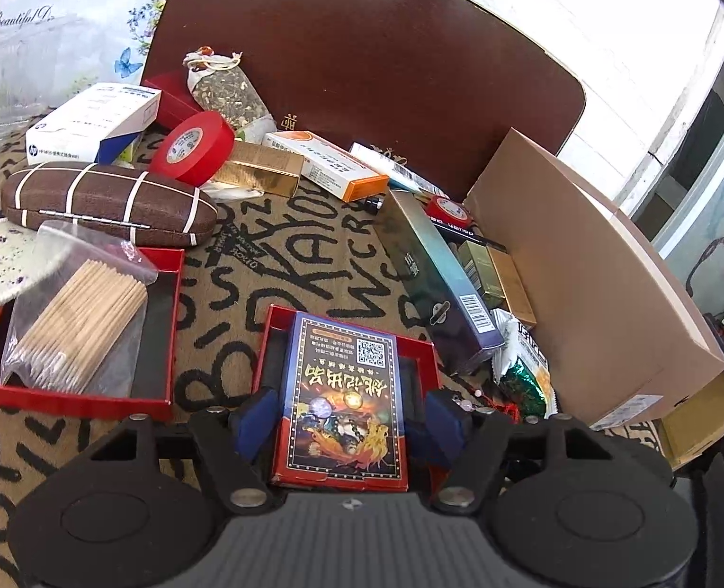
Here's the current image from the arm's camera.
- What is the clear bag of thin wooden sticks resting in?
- It is resting in a red-edged tray with a dark inside.
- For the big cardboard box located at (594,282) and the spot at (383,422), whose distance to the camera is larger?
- The big cardboard box located at (594,282).
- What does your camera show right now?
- A black gripper is over a colourful illustrated box, with small boxes, tape, a bag of thin sticks and other items scattered on a brown cloth with black lettering.
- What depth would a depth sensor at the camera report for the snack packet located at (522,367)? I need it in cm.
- 20.1cm.
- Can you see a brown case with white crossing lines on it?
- Yes, there is a brown case with white crossing lines on the left.
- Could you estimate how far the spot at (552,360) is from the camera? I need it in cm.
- 24.8cm.
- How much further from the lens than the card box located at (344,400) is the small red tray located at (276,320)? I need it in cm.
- 2.9cm.
